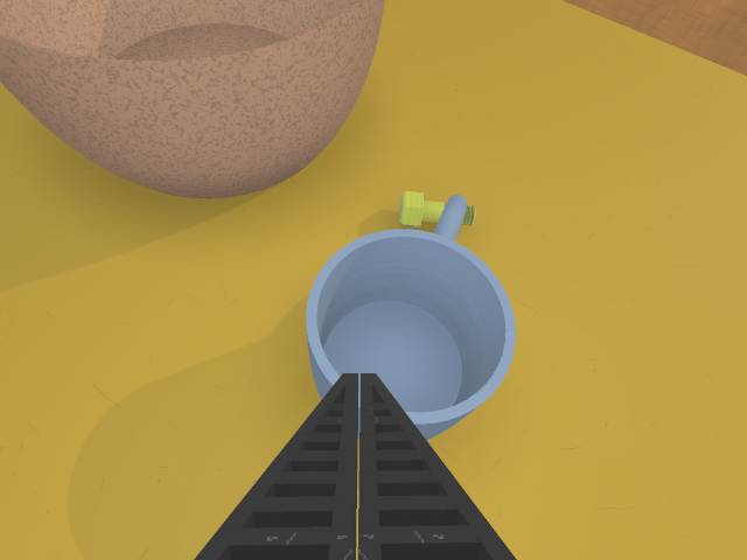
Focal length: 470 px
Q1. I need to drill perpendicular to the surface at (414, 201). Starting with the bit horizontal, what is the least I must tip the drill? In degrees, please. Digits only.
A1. 89

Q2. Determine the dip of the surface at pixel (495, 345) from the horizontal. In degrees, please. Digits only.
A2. 90

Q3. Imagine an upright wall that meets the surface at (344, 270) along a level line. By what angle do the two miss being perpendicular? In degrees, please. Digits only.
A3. 90

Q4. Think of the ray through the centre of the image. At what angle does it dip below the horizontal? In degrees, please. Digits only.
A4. 61

